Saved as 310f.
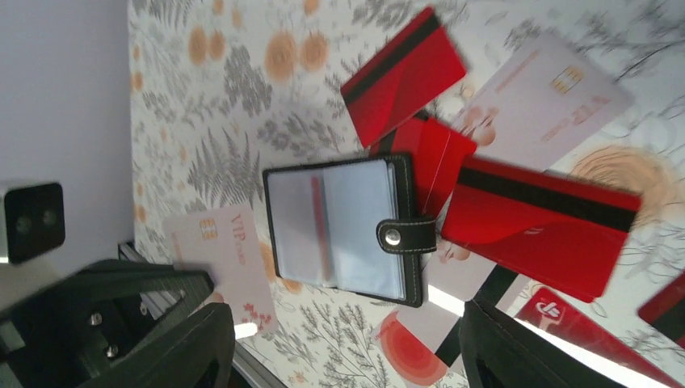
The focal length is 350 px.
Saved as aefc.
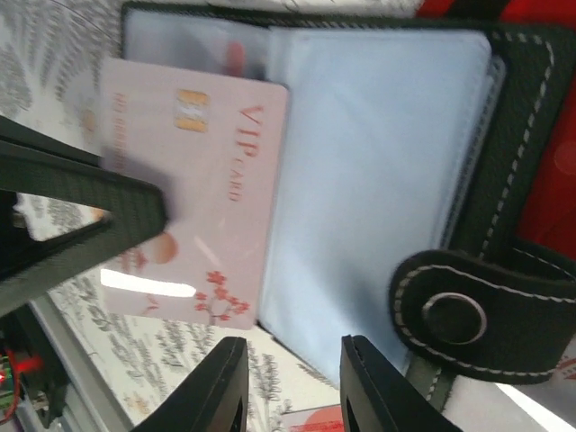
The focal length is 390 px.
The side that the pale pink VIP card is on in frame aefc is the left.
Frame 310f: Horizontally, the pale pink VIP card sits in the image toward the right.
